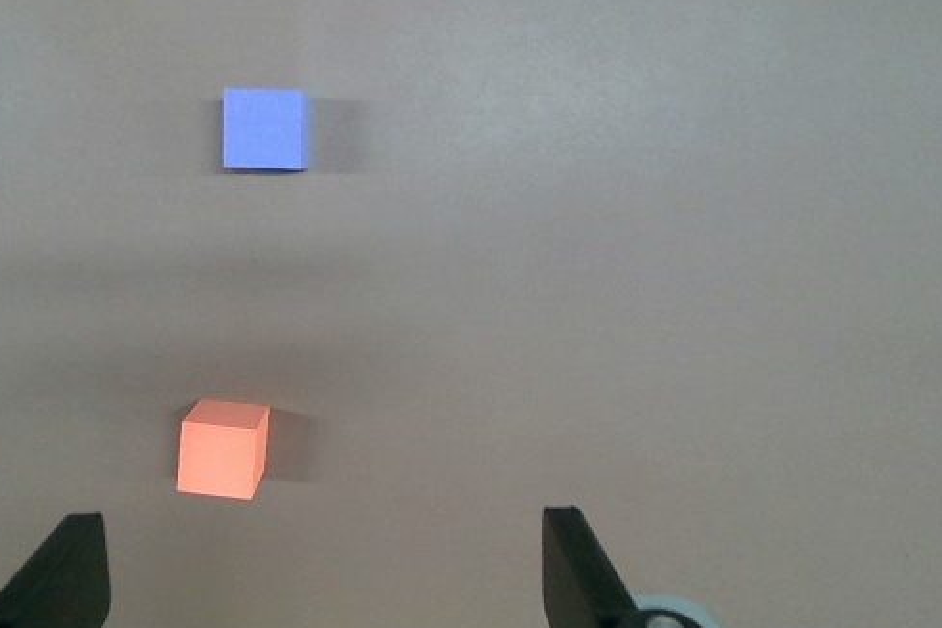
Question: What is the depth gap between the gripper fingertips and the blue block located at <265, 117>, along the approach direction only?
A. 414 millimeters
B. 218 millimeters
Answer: A

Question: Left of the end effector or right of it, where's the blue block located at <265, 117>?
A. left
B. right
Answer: A

